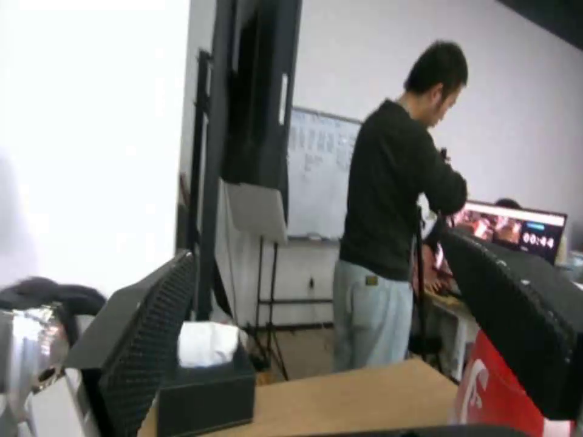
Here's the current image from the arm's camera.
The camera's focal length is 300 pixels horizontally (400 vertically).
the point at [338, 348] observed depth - 1.41 meters.
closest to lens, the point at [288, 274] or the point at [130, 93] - The point at [130, 93].
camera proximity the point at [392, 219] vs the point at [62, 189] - The point at [62, 189].
